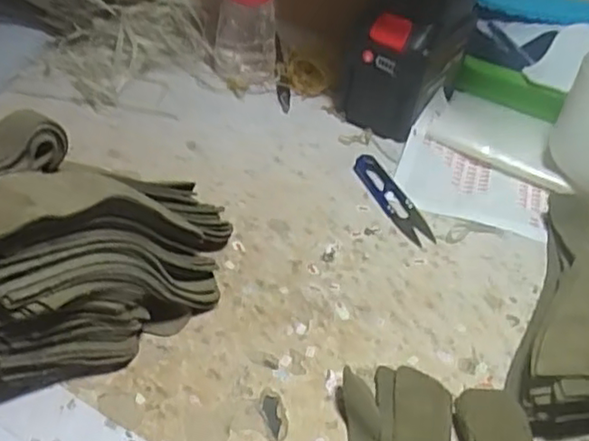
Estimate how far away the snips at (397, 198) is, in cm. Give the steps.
Endpoints: (360, 155), (433, 243)
Physical size ≈ 9.1 cm
Size in pixels = √((433 − 360)² + (243 − 155)²) = 114 px
Focal length ≈ 650 px
Distance from the camera = focal length × physical size ÷ size in pixels = 650 × 9.1 ÷ 114 = 51.9 cm
